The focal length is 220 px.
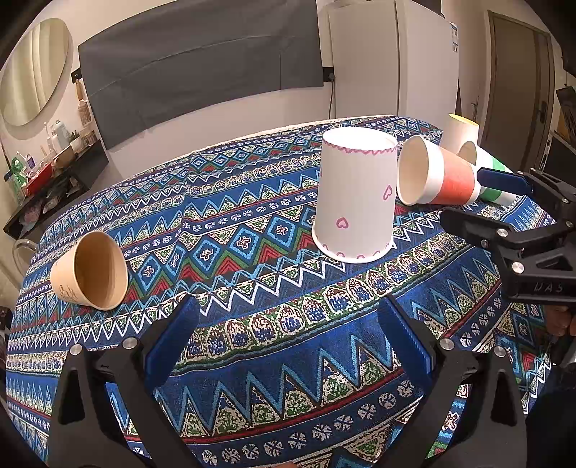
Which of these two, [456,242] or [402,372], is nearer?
[402,372]

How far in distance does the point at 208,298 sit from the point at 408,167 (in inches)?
9.67

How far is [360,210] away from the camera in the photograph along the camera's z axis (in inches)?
5.72

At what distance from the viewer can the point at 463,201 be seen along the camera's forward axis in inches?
7.43

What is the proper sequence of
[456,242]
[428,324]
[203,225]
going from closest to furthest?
[428,324] → [456,242] → [203,225]

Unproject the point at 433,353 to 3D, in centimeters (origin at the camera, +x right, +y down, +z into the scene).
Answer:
(5.3, 4.3, 5.9)

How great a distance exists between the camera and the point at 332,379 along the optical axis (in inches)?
4.38

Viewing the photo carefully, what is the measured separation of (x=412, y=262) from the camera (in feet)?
0.549

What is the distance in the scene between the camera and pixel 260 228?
21.4cm

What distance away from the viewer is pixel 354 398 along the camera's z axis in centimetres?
10.0

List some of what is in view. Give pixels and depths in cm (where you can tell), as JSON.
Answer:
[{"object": "brown paper cup", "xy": [90, 270]}, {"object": "tablecloth", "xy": [234, 234], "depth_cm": 21.2}, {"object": "red-banded cup", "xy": [437, 172], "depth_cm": 16.9}, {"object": "heart-print cup", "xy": [355, 196], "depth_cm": 14.0}, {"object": "yellow-lined cup", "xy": [459, 131], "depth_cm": 21.7}, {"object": "green-banded cup", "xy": [486, 163]}]

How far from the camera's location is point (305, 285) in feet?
0.532

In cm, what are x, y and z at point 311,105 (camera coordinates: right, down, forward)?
(13.2, -69.9, 105.0)

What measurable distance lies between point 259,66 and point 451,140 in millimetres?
948

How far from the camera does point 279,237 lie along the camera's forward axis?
0.204 m

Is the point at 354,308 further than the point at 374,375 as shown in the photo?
Yes

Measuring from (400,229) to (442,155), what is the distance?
0.297 ft

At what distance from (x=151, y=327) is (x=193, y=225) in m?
0.166
